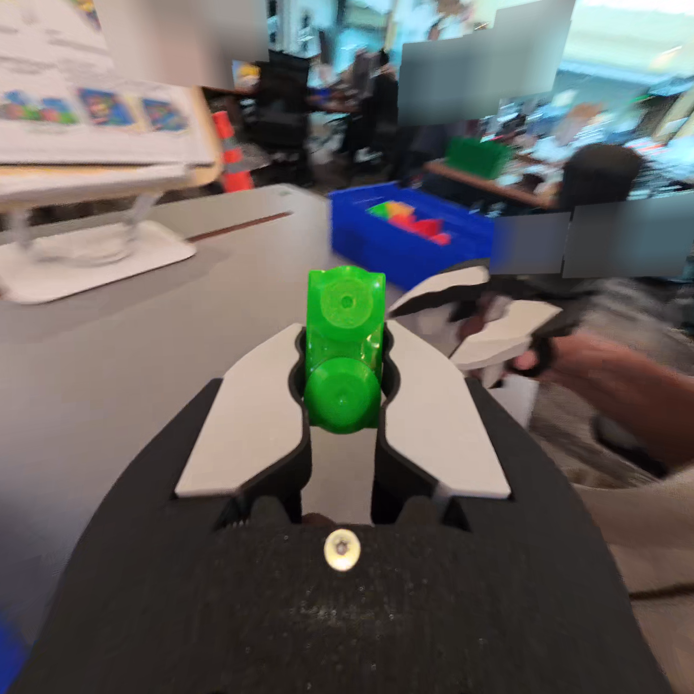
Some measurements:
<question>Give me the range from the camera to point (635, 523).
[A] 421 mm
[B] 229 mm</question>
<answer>B</answer>
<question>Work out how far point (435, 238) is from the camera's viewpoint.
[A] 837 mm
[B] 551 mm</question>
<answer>B</answer>
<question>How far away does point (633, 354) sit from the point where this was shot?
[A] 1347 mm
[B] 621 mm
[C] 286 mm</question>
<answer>C</answer>
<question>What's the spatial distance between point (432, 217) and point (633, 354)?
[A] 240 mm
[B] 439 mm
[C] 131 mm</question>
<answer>B</answer>
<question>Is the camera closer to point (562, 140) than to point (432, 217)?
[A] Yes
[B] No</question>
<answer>B</answer>
